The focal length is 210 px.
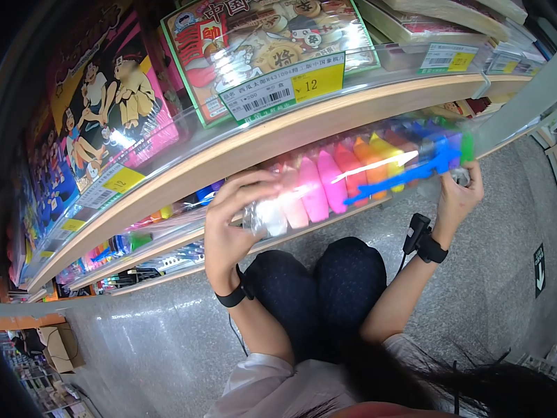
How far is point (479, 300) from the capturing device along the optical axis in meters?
0.519

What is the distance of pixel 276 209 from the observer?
21.1cm

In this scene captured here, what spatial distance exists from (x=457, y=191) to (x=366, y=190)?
0.157 m

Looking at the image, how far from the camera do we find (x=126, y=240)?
1.139ft

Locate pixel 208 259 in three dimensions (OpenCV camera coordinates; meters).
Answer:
(-0.083, 0.060, 0.240)

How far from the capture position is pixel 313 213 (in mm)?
210

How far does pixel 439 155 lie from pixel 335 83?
0.476 feet

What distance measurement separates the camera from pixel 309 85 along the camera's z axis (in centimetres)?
12.2

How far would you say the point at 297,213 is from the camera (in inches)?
8.36

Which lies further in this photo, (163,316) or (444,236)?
(163,316)

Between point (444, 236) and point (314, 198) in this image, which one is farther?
point (444, 236)

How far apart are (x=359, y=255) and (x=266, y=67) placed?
1.064 ft

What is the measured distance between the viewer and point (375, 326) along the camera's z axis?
29.1cm

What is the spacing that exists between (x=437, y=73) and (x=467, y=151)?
113 millimetres

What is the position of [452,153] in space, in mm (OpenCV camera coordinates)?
(193, -62, 174)

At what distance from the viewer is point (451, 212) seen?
0.731 feet

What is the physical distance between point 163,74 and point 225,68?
5.5cm

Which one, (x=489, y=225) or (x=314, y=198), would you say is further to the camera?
(x=489, y=225)

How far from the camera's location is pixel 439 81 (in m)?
0.127

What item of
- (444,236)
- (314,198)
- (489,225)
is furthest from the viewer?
(489,225)

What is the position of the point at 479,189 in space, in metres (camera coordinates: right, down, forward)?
(0.264, -0.025, 0.187)

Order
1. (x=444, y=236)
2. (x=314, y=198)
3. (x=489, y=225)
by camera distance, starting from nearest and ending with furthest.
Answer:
(x=314, y=198) → (x=444, y=236) → (x=489, y=225)

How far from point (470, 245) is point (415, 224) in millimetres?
575
